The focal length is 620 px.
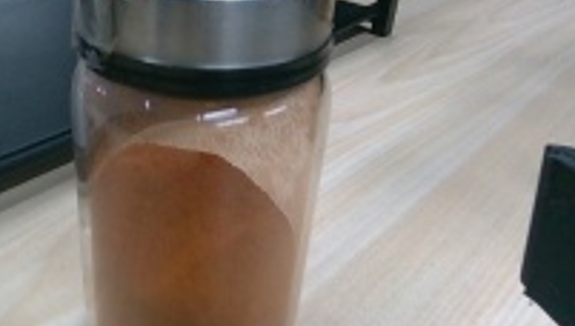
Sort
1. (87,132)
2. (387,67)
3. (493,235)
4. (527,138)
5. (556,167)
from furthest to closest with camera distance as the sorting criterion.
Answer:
(387,67) → (527,138) → (493,235) → (87,132) → (556,167)

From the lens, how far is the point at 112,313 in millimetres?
140

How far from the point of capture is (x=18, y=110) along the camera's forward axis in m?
0.252

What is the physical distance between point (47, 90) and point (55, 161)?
6.0cm

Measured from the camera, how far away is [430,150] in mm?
271

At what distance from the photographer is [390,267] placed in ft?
0.669

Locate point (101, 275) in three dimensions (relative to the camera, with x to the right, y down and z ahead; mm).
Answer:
(-42, 25, 137)

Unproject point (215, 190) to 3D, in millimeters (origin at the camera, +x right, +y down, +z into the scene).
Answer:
(-14, 5, 118)

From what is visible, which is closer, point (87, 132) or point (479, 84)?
point (87, 132)

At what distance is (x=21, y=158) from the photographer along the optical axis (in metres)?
0.209

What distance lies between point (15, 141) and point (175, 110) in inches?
5.84

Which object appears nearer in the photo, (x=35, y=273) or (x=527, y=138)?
(x=35, y=273)

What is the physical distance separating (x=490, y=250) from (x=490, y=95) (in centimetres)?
12.8

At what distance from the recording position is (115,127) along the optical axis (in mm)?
114

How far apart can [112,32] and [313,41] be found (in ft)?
0.120

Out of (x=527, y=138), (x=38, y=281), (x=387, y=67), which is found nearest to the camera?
(x=38, y=281)

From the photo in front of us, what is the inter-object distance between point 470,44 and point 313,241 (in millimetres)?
226

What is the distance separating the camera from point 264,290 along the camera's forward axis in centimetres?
13.9

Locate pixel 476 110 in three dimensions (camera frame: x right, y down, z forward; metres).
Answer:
(0.087, -0.026, 0.311)

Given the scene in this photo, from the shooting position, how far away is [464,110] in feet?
1.015

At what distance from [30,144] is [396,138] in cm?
15.2

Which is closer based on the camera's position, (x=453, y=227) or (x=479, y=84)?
(x=453, y=227)

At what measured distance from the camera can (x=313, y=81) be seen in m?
0.121
